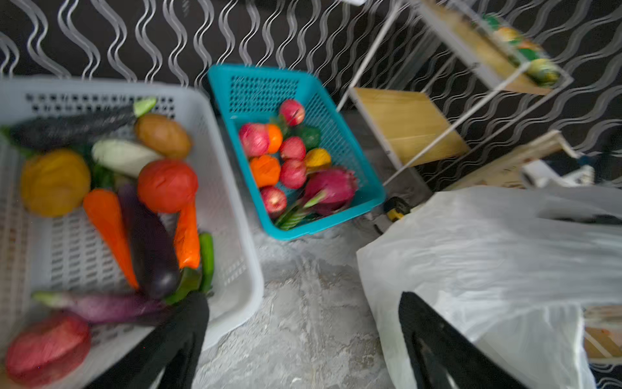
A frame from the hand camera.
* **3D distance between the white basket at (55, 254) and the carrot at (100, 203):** 7 cm
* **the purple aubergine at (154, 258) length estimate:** 13 cm
